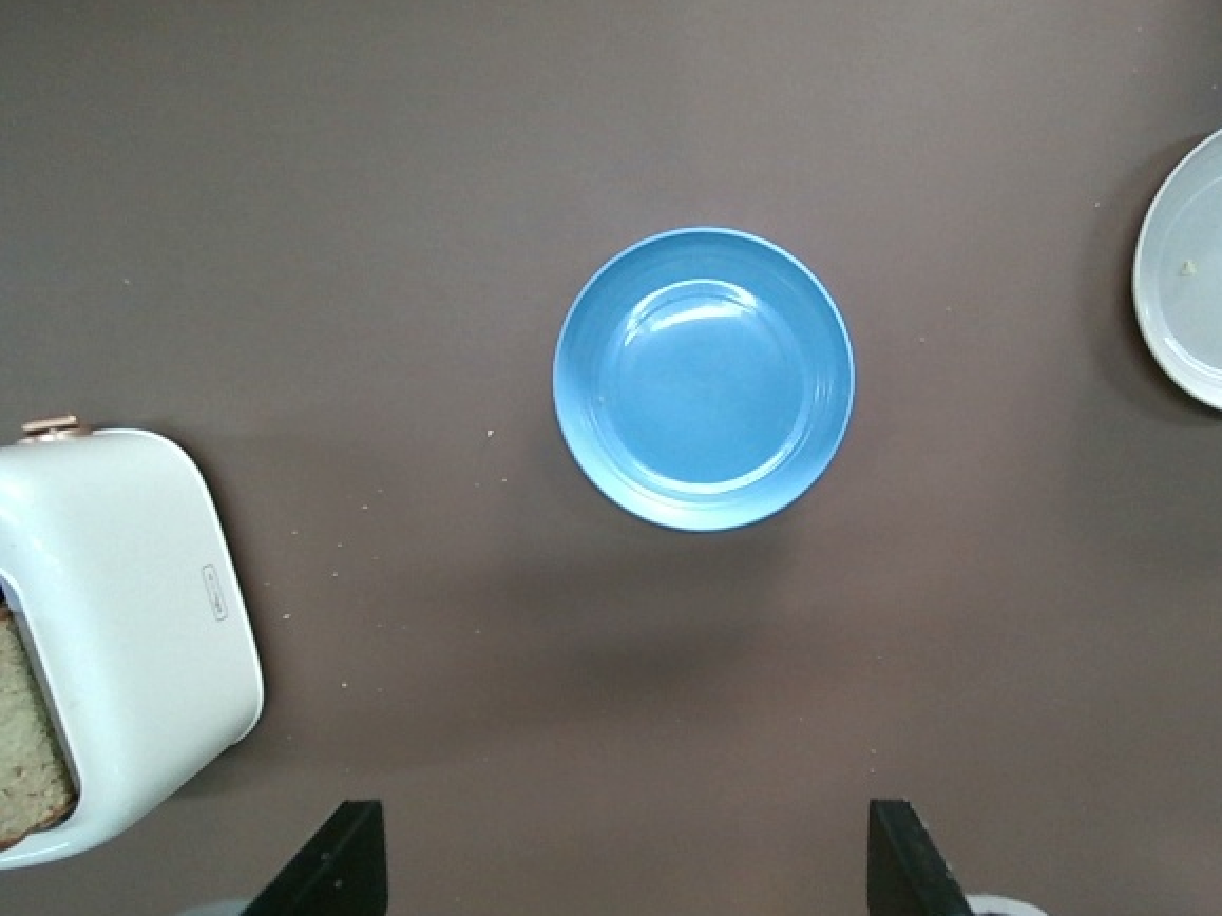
Carrying the bread slice to the blue plate located at (705, 359) means a horizontal move to the right in the frame.
The vertical direction in the picture that takes the bread slice to the blue plate located at (705, 359) is up.
The way the bread slice must go, vertically in the frame, to land at the white toaster is up.
